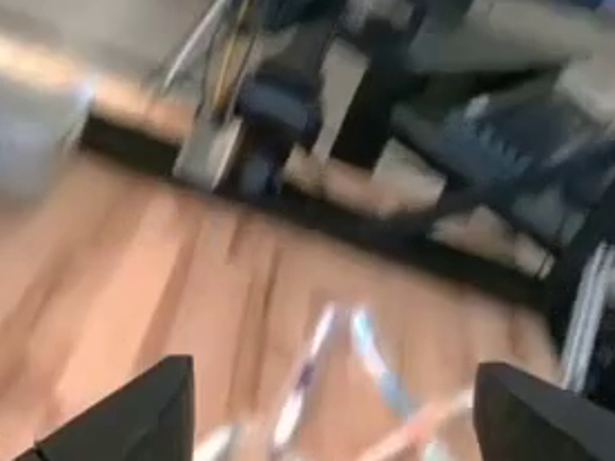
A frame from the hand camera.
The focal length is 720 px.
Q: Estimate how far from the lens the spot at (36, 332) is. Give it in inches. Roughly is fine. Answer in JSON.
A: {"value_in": 21}
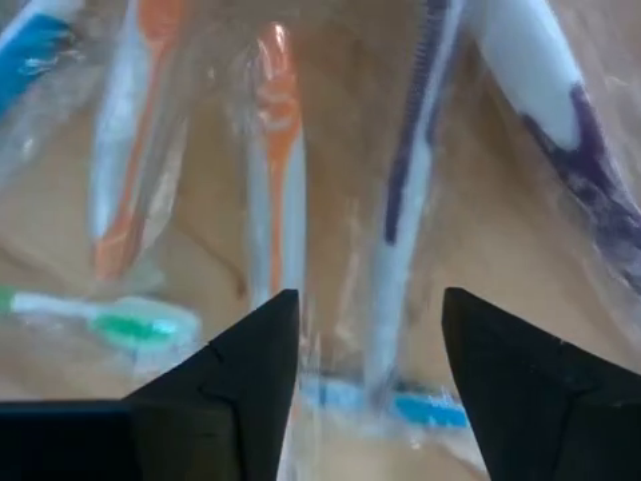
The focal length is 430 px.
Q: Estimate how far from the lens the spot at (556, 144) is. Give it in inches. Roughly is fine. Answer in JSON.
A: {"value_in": 4}
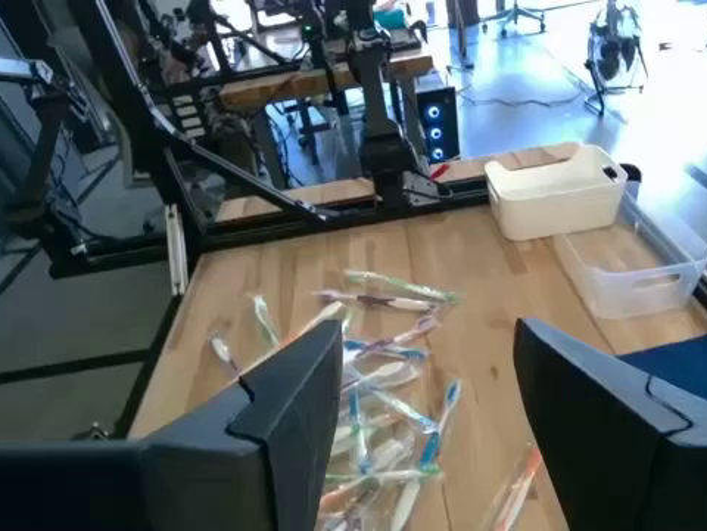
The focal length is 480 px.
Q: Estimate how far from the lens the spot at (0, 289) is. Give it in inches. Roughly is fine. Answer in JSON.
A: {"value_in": 103}
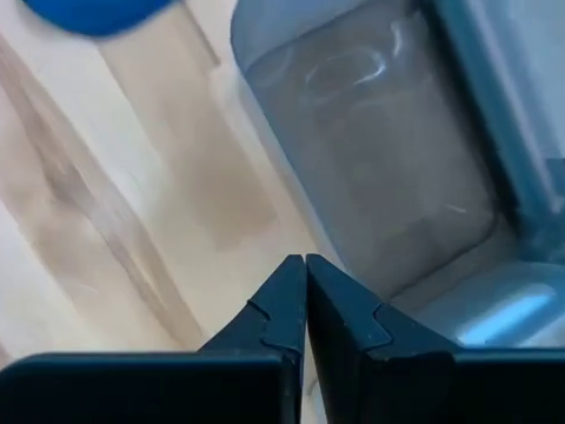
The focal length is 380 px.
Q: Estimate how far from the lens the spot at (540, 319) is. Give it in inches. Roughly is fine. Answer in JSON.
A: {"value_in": 8}
